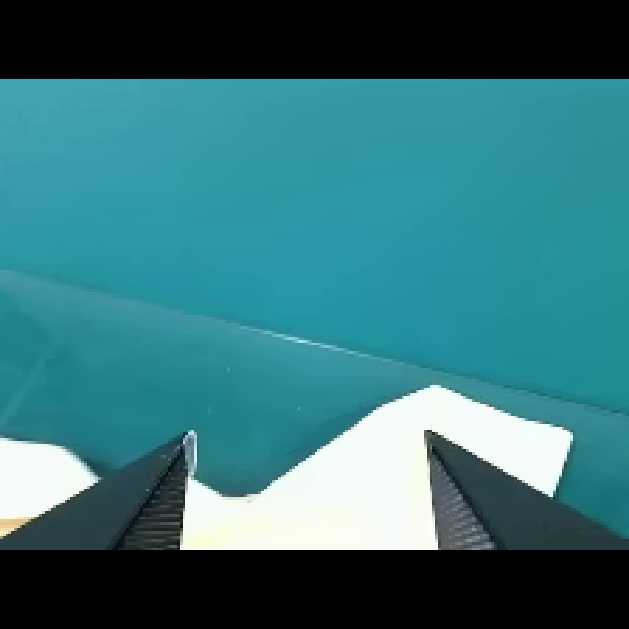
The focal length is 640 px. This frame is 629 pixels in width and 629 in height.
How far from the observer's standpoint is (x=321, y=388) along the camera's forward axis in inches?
17.29

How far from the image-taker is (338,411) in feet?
1.406

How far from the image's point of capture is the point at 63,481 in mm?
417

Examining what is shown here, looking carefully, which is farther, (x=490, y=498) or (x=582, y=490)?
(x=582, y=490)

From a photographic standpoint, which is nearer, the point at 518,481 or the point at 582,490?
the point at 518,481

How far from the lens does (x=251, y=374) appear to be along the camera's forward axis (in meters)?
0.456

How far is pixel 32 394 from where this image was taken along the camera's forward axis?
1.595 feet

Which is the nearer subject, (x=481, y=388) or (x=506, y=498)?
(x=506, y=498)

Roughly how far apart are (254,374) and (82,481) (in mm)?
134

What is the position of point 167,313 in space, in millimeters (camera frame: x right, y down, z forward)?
(-82, -28, 498)

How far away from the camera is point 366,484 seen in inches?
15.26

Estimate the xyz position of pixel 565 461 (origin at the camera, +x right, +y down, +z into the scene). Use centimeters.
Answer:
(17.4, 6.7, 38.3)

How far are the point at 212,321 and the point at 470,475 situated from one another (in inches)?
14.51

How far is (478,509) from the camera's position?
0.125 m

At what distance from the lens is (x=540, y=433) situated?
389 mm

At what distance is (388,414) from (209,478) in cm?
12.5

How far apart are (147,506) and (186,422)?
1.042 ft

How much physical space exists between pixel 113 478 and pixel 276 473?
287 millimetres

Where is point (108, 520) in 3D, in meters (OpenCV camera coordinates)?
(-0.030, 0.031, 0.117)

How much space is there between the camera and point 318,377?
0.444 m

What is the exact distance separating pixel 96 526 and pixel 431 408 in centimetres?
32.4
